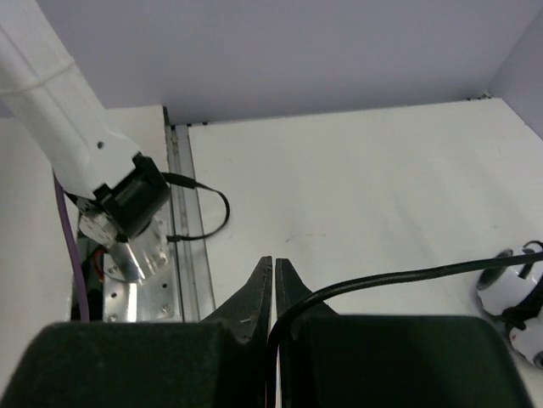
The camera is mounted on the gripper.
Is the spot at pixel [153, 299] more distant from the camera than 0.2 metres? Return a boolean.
true
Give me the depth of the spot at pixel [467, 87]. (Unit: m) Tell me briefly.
Close to 0.756 metres.
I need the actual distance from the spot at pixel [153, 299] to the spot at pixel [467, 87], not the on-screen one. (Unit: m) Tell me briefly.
That's roughly 0.784 metres.
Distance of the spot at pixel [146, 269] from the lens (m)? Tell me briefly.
0.412 metres, roughly.
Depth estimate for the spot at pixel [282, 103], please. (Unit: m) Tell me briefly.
About 0.668 metres from the camera.
